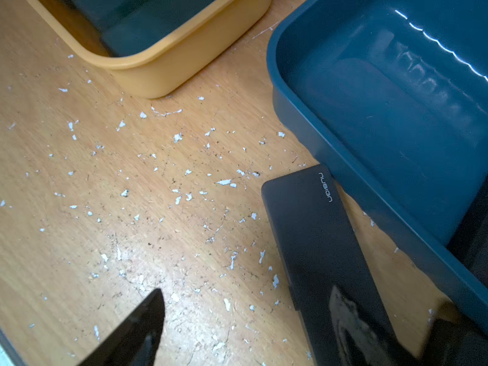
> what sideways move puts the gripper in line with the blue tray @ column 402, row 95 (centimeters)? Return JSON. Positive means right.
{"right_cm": 18.1}
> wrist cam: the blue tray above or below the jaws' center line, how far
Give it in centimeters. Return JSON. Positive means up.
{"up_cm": 6.5}
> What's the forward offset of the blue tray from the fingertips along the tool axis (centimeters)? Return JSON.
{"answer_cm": 19.4}
